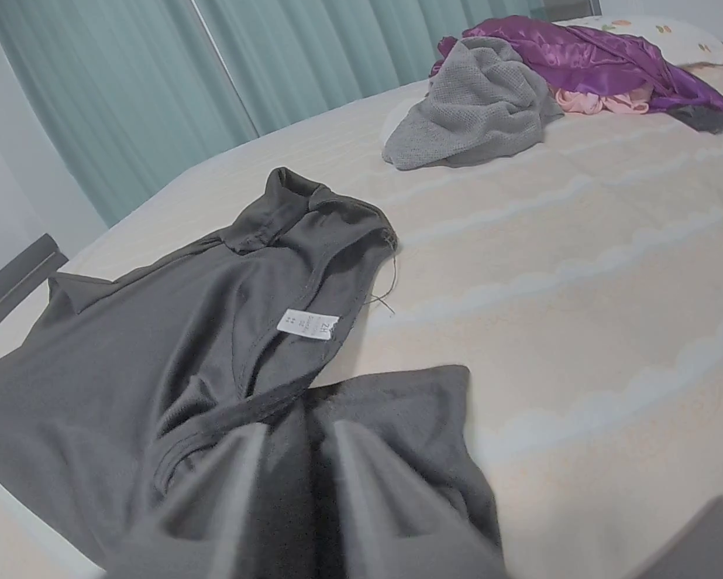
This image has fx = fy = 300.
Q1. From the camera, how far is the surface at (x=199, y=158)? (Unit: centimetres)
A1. The camera is 154.4 cm from the surface at (x=199, y=158).

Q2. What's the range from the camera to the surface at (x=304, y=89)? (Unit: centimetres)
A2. About 130.2 cm.

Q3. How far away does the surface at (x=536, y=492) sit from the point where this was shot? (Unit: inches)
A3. About 3.6 in.

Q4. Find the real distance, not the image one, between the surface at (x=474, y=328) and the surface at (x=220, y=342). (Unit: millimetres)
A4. The distance is about 158 mm.

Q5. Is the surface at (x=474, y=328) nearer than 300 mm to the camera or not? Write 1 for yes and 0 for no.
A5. 1

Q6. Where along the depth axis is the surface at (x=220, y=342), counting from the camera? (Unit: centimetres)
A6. Roughly 19.2 cm from the viewpoint.

